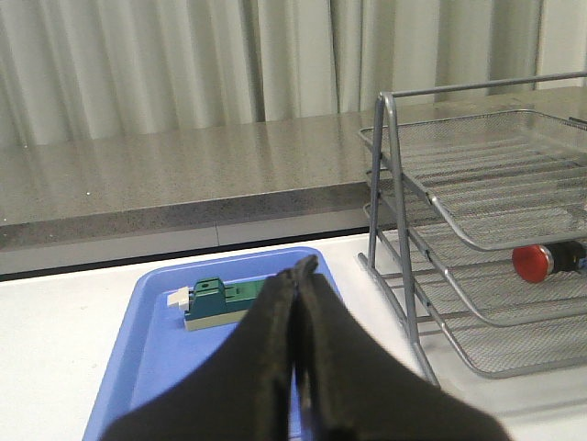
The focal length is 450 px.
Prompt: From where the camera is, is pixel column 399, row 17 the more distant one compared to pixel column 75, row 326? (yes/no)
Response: yes

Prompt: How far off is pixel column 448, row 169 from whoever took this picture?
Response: 55.5 cm

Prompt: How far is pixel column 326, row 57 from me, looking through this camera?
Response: 122.4 cm

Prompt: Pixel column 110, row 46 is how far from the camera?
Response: 118.7 cm

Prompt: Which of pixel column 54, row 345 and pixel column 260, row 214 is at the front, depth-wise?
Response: pixel column 54, row 345

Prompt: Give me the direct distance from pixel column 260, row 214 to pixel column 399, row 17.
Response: 81.1 cm

